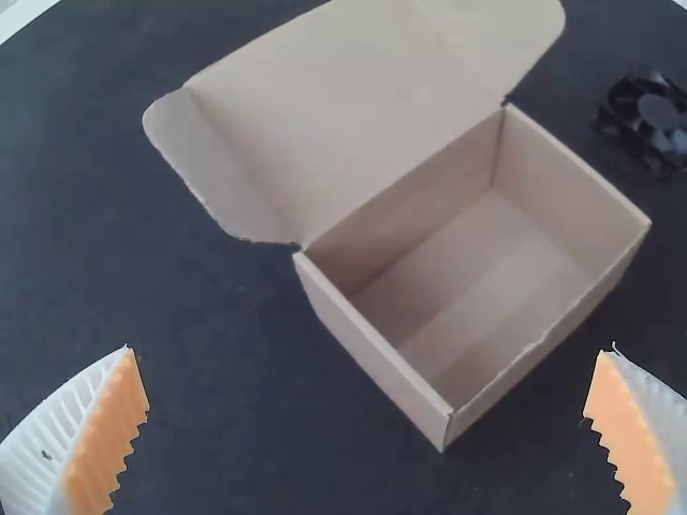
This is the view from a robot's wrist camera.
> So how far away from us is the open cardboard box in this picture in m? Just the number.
0.423
